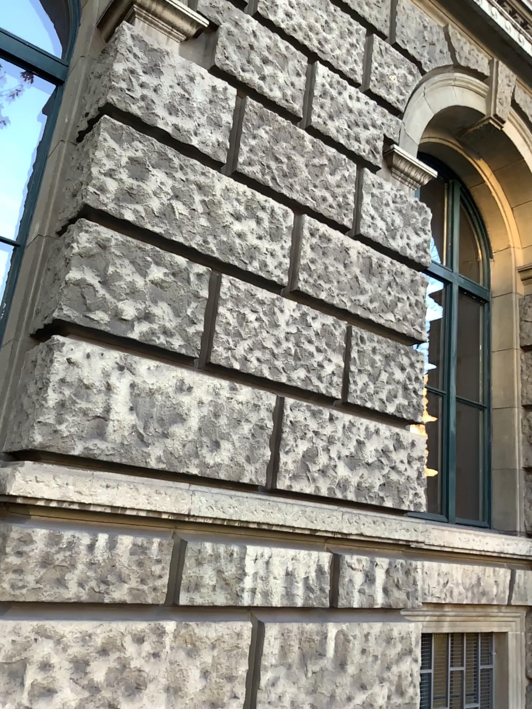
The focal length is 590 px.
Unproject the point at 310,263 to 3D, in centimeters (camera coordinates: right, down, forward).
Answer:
(24, -45, 317)

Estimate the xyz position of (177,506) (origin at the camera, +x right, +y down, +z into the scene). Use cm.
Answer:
(-36, 66, 242)

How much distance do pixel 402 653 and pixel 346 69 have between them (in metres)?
3.38

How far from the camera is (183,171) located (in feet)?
9.11

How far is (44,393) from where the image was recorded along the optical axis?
2240 millimetres

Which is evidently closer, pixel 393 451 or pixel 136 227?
pixel 136 227

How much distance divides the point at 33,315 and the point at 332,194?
178cm

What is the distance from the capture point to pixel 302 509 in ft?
9.35

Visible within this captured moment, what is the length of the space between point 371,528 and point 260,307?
131cm

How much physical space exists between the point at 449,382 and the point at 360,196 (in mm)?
2012

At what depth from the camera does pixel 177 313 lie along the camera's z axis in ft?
8.57

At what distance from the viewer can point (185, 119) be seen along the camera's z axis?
2836 mm

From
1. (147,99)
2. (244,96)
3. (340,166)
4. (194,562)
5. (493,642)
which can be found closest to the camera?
(194,562)

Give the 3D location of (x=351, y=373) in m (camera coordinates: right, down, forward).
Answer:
(0.47, 0.15, 3.22)

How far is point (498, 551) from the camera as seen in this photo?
4160 mm

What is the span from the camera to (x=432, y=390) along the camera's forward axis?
467 cm

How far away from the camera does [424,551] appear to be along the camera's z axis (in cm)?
349

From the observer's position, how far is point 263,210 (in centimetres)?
306

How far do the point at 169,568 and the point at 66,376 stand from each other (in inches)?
34.2

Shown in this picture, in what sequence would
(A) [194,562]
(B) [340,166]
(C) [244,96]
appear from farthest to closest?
(B) [340,166] → (C) [244,96] → (A) [194,562]

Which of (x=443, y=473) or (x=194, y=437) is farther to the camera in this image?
(x=443, y=473)

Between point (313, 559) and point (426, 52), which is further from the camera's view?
point (426, 52)

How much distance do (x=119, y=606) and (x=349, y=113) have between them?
298 centimetres
